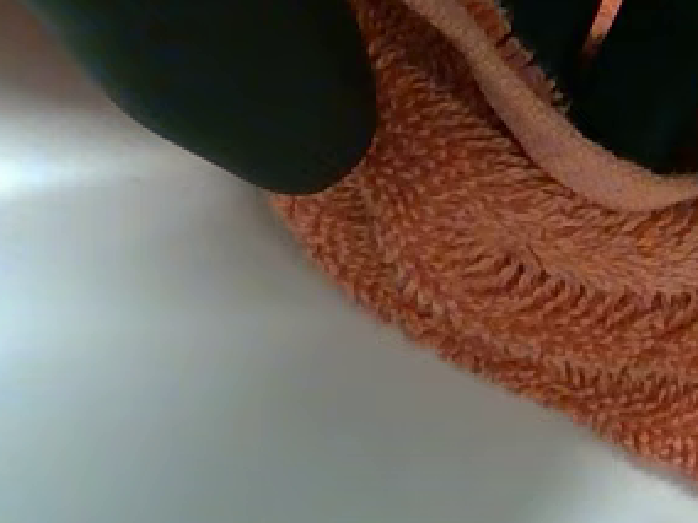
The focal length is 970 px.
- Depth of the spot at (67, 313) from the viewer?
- 13.1 cm
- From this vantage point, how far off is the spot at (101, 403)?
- 12.6 cm
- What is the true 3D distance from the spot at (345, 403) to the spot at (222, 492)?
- 2.0 cm
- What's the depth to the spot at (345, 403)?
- 13.2 cm
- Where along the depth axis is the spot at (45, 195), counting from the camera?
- 13.8 cm
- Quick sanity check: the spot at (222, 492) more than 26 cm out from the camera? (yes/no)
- No
